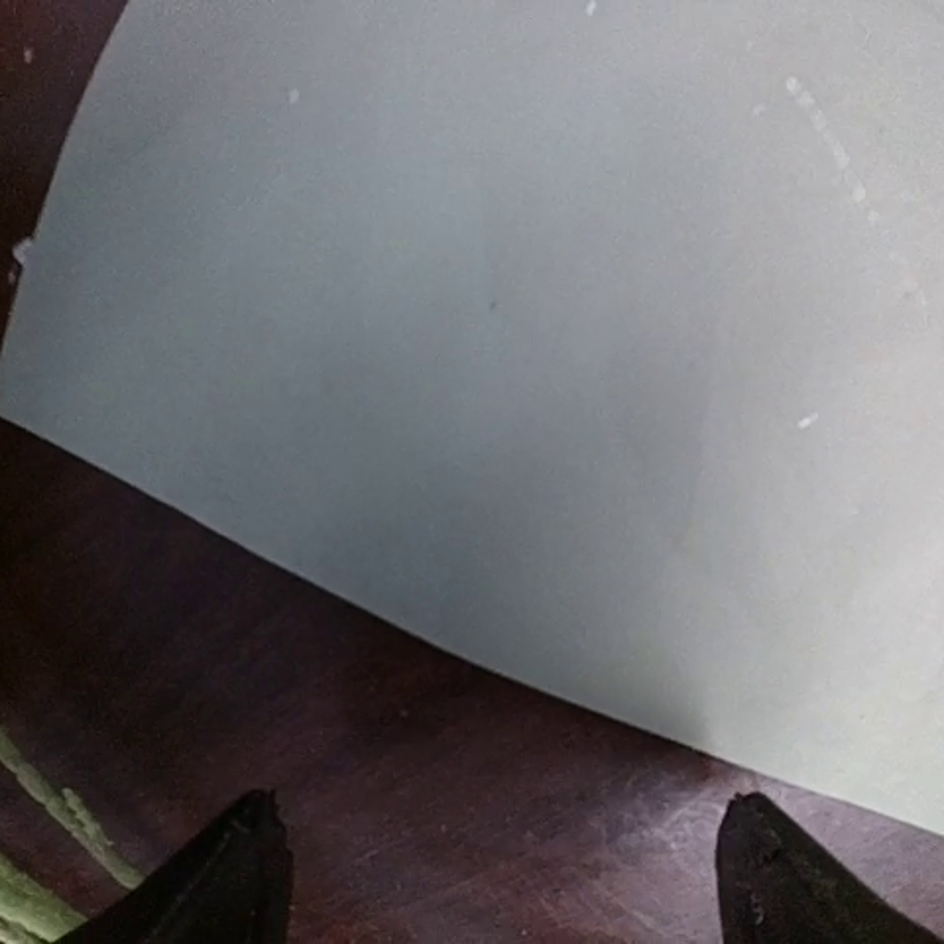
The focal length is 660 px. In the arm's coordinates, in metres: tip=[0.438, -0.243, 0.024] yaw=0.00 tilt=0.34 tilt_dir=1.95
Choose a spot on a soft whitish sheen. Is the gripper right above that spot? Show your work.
Soft whitish sheen: at (648, 349)
Where the gripper would land: (513, 791)
Offset right in the picture ≈ 0.020 m
Offset up in the picture ≈ 0.073 m
Picture right, in the arm's axes = (cos(yaw), sin(yaw)) = (cos(0.00), sin(0.00)) = (1.000, 0.000)
Picture up, in the arm's axes = (-sin(yaw), cos(yaw)) = (0.000, 1.000)
Move = offset right × picture right + offset up × picture up = 0.020 × (1.000, 0.000) + 0.073 × (0.000, 1.000) = (0.020, 0.073) m
Target = tip + move = (0.438, -0.243) + (0.020, 0.073) = (0.458, -0.170) m
Length of the move = √(0.020² + 0.073²) = 0.076 m
Lined up (within 0.02 m)? 0.076 ≥ 0.02, so no
